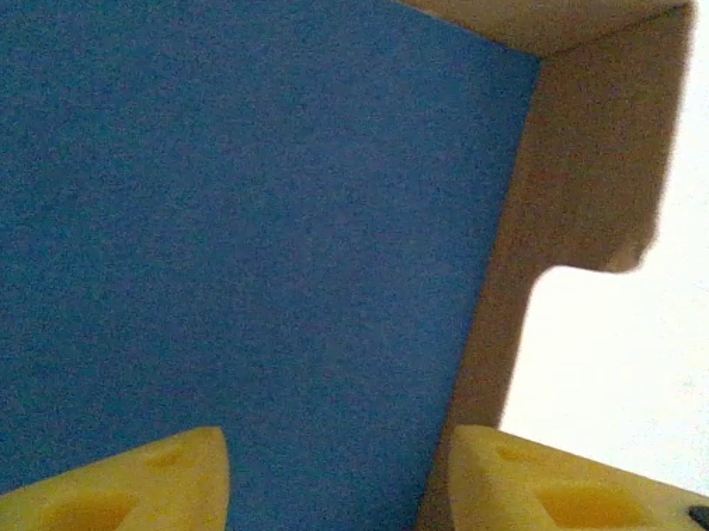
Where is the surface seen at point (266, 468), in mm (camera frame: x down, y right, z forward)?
(57, -25, 156)

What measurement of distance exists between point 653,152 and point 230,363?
0.383ft

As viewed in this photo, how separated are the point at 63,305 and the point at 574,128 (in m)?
0.141

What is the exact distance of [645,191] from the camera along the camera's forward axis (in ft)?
0.423

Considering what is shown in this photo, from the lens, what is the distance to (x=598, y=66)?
0.480 ft

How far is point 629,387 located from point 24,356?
0.638ft

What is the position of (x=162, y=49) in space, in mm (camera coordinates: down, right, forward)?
(-54, -48, 133)

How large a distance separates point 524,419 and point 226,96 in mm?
140

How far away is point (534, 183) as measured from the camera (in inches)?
6.42

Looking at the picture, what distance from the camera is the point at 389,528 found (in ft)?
0.570

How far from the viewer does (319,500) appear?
16.4cm

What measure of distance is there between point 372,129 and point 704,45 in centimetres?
13.2

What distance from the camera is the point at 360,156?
0.153 meters

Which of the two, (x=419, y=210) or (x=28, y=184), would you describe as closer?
(x=28, y=184)

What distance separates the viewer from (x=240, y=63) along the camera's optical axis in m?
0.140

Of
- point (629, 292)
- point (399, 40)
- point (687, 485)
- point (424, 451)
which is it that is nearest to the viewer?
point (399, 40)

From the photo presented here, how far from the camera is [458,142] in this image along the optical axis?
0.537 ft

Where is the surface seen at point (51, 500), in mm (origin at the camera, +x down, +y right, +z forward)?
(29, -38, 67)

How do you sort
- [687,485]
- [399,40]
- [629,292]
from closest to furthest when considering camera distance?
[399,40], [629,292], [687,485]

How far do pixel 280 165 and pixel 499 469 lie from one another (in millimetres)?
98

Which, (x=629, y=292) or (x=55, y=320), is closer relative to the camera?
(x=55, y=320)

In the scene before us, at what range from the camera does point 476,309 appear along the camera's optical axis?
0.569 feet

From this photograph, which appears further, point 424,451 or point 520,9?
point 424,451
